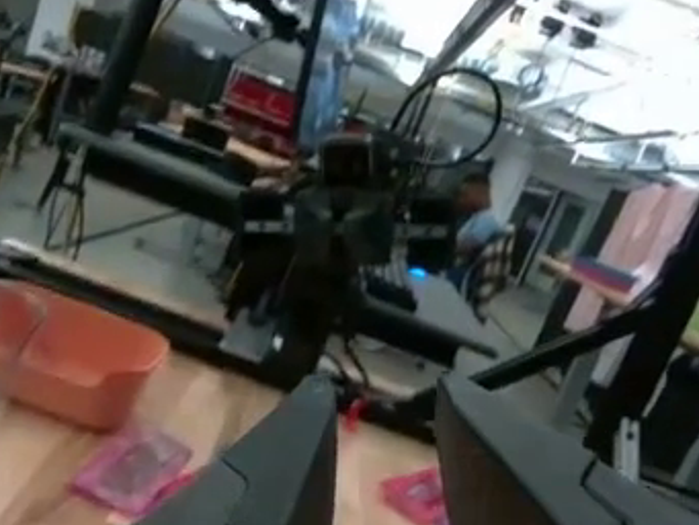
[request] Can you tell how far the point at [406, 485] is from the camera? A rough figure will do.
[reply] Estimated at 60 cm.
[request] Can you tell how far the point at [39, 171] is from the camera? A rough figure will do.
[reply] Estimated at 513 cm.
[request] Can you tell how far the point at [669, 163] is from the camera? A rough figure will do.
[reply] Estimated at 456 cm.
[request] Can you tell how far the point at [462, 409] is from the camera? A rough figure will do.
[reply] Estimated at 9 cm.
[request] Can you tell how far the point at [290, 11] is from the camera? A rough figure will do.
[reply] Estimated at 129 cm.
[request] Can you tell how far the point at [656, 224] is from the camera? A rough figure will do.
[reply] Estimated at 372 cm.
